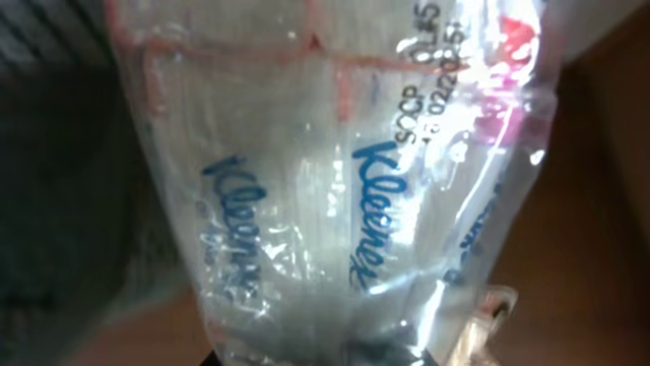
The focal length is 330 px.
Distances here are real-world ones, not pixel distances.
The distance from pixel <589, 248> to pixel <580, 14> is 33.4 cm.
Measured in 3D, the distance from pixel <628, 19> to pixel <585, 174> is 23.0 cm.
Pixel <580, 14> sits 46.9 cm from the camera.
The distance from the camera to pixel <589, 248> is 46.0 cm.
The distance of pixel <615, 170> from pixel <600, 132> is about 6.5 cm.
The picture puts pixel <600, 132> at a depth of 52.6 cm.
